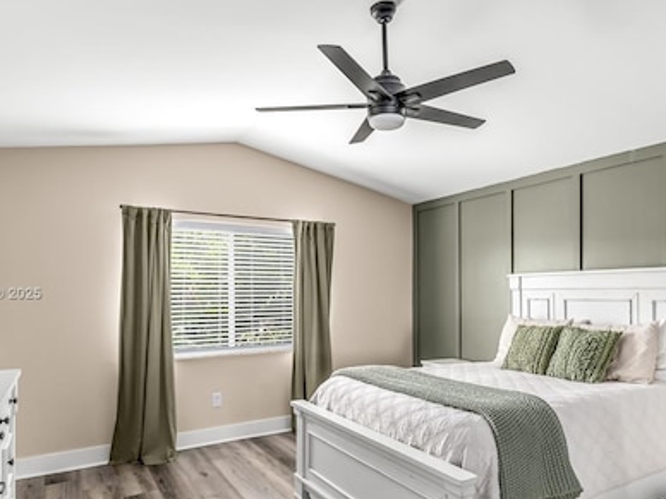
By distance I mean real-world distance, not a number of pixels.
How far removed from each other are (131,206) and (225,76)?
1731 mm

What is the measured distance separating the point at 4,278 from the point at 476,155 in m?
3.71

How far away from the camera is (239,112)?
4005 millimetres

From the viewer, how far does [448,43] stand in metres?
2.82

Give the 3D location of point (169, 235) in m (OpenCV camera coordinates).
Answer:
(-1.36, -0.10, 4.59)

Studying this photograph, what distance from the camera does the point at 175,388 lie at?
4.61 m

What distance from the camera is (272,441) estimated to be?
15.6ft

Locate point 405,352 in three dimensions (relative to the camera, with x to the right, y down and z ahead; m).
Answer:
(0.83, 1.16, 5.85)

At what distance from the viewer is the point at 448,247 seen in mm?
5460

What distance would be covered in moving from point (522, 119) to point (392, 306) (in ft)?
8.93

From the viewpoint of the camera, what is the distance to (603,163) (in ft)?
12.9

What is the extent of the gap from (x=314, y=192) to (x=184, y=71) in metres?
2.37

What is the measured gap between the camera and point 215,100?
3680 mm

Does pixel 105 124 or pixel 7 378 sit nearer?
pixel 7 378

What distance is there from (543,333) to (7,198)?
4.01m

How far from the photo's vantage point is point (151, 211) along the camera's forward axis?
4541mm

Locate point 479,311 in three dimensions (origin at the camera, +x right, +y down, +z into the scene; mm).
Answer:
(1419, 600, 5002)

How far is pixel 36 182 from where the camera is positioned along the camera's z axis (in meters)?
4.24

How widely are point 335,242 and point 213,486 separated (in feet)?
8.50

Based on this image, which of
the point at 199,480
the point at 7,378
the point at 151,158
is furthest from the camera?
the point at 151,158

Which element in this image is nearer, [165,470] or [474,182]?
[165,470]

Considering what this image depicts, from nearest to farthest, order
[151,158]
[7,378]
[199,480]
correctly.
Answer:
[7,378]
[199,480]
[151,158]
